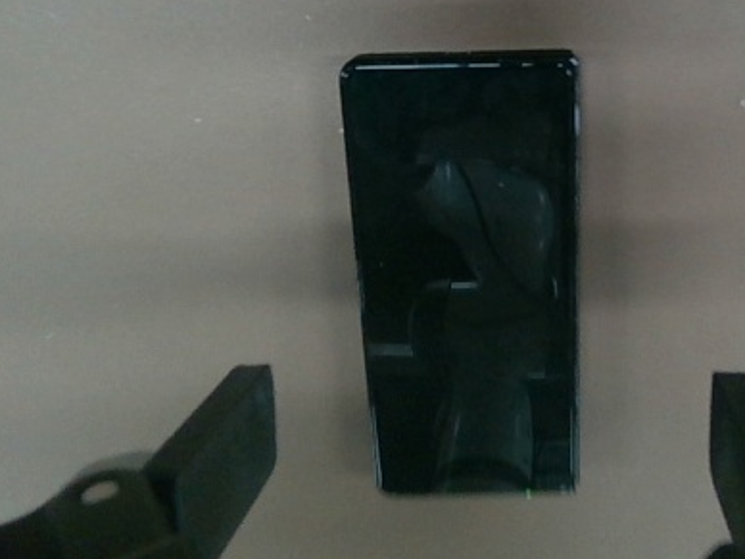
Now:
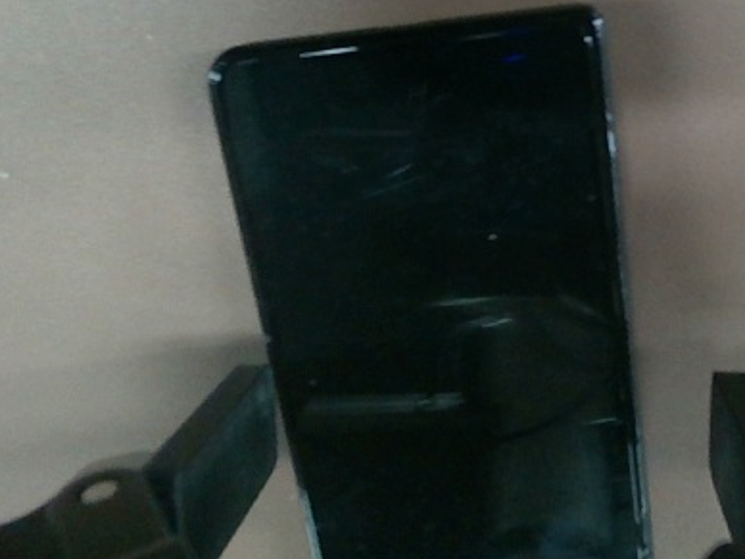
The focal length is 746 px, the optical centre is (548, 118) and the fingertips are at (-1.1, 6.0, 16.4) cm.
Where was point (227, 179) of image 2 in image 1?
[343, 158]
